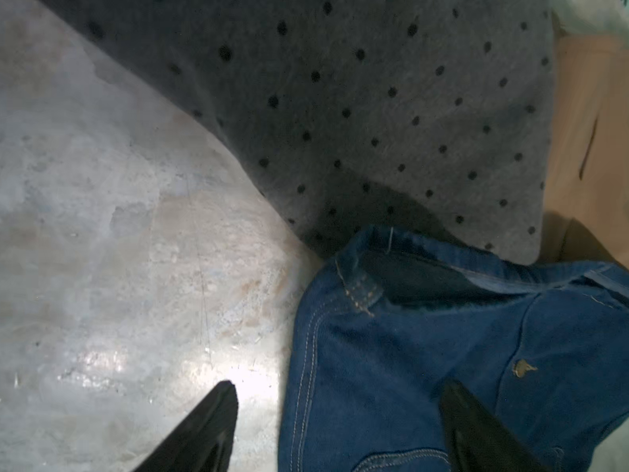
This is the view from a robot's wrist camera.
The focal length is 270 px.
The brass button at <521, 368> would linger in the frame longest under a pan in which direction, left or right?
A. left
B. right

B

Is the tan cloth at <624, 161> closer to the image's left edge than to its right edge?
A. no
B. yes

A

